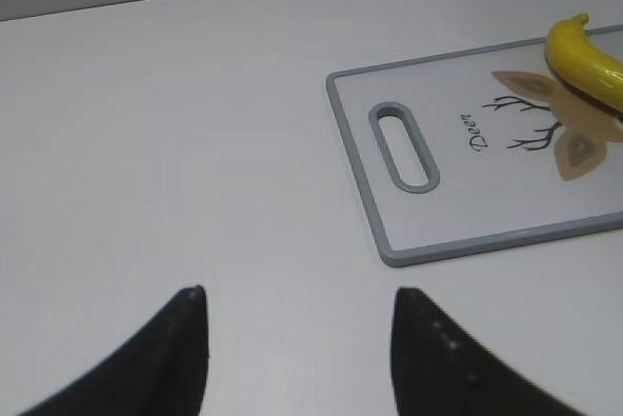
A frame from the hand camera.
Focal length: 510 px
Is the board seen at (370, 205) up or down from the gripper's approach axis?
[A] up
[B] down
[B]
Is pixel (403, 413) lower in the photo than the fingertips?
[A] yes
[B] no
[A]
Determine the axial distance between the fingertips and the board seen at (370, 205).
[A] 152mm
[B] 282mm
[B]
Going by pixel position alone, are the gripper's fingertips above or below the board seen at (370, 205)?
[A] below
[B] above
[A]
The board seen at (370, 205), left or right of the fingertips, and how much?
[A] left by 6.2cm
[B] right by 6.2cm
[B]
